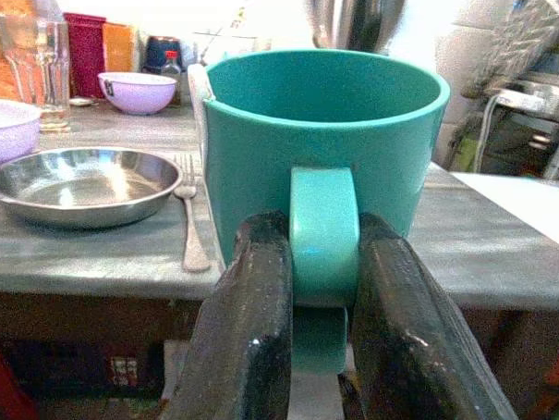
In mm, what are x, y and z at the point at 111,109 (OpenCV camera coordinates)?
(-324, -193, 723)

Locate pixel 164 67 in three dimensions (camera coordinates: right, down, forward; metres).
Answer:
(-0.249, -0.306, 0.811)

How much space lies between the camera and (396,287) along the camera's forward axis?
63mm

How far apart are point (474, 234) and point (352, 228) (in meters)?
0.396

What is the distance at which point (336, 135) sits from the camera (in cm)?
8.4

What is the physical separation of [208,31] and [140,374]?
832 millimetres

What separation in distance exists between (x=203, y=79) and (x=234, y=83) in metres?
0.037

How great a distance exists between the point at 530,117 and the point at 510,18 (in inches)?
9.26

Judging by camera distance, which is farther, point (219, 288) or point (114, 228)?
point (114, 228)

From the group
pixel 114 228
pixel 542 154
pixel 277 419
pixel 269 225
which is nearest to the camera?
pixel 277 419

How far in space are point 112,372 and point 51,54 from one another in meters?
0.753

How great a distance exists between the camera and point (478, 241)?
1.322 feet

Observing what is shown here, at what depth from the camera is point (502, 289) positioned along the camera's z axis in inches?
13.06

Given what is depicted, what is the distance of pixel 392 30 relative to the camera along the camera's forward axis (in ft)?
2.386

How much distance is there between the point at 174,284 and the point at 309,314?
0.723 feet

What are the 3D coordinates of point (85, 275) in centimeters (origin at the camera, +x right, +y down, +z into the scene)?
(-14.3, 4.8, 27.7)

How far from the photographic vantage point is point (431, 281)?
0.066 m

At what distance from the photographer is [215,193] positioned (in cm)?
11.5

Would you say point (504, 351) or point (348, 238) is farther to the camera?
point (504, 351)

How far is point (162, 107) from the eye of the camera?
2.497 feet

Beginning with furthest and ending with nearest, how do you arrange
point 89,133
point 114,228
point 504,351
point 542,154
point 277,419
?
1. point 542,154
2. point 89,133
3. point 504,351
4. point 114,228
5. point 277,419

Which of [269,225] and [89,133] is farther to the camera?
[89,133]

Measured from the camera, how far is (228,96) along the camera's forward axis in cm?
13.8
